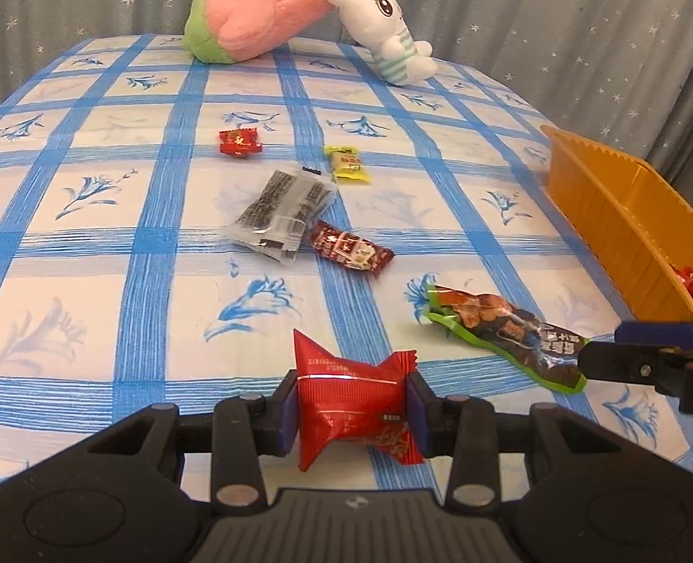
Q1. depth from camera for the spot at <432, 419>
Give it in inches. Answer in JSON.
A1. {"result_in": 3.8}

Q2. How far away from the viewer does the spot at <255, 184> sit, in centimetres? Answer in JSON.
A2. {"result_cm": 28.8}

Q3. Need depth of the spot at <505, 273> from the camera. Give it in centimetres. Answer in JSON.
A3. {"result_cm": 28.0}

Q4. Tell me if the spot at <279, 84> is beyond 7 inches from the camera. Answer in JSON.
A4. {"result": true}

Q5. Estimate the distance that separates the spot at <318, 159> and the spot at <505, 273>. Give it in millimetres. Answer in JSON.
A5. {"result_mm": 176}

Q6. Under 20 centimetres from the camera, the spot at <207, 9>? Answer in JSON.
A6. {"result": false}

